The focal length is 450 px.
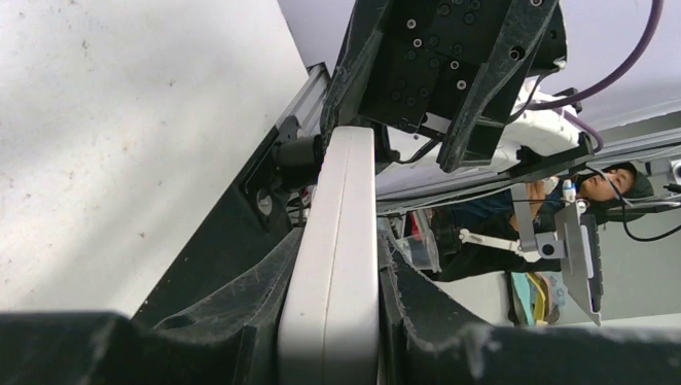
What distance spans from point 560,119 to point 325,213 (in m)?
0.457

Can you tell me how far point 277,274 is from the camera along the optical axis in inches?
4.00

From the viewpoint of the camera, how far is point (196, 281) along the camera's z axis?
15.93 inches

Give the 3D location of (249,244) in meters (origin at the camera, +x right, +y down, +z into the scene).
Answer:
(-0.099, 0.057, 0.493)

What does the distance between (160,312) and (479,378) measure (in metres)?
0.372

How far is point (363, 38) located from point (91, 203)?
0.228 metres

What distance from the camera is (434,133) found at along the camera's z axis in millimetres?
278

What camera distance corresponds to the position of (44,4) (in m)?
0.317

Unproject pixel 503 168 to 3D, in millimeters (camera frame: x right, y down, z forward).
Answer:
(220, -33, 591)

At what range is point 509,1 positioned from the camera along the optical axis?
243 mm

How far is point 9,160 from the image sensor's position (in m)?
0.275

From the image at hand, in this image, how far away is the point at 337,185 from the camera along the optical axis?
0.474 feet

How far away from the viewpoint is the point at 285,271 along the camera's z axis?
0.102m

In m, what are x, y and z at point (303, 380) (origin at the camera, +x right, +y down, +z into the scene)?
(-0.006, 0.030, 0.071)

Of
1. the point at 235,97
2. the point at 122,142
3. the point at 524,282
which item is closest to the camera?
the point at 122,142

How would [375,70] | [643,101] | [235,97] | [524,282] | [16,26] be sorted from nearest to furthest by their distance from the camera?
[375,70]
[16,26]
[235,97]
[643,101]
[524,282]

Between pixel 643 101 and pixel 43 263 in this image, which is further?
pixel 643 101

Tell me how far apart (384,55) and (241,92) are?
1.016ft

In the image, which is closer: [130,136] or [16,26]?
[16,26]

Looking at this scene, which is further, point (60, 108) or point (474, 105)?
point (60, 108)

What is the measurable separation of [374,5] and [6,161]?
0.237 meters

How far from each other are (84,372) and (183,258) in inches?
15.20

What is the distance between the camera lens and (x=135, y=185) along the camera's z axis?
362mm
